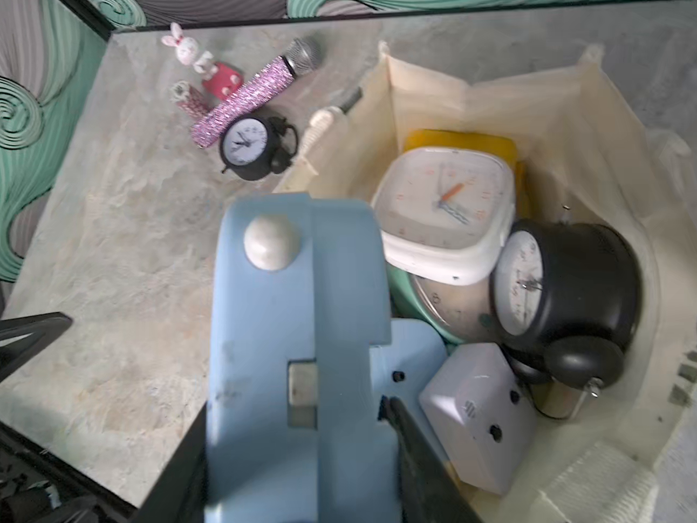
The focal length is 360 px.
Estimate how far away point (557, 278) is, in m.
0.21
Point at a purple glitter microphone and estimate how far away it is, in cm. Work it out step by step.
Pixel: (299, 60)
Edge pixels: (197, 144), (315, 45)
Apparent span = sqrt((315 - 197)^2 + (144 - 45)^2) = 154 px
True span ≈ 23.5 cm
Distance = focal length * true span / apparent span = 360 * 23.5 / 154 = 54.9 cm
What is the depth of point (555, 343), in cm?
20.4
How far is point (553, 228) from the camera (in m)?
0.23
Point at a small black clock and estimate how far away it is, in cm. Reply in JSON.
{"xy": [252, 150], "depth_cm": 53.3}
